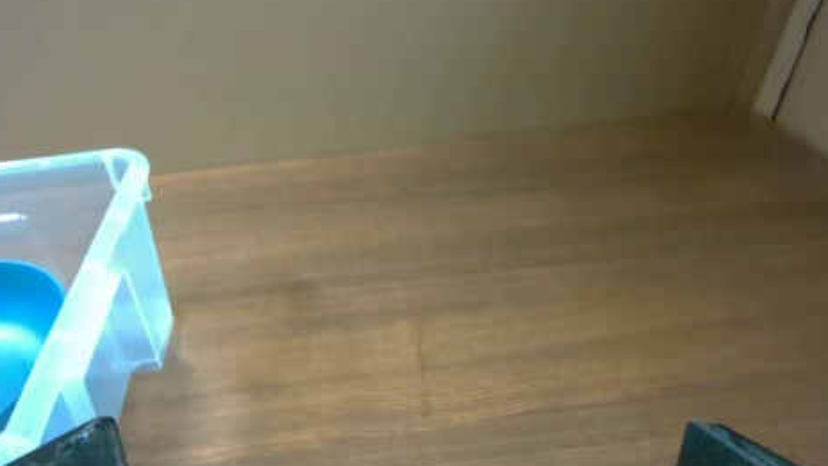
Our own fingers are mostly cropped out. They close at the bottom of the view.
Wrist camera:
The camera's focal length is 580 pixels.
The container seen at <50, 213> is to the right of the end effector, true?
No

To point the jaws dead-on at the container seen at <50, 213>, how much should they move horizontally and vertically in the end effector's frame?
Left 26.7 cm / down 8.7 cm

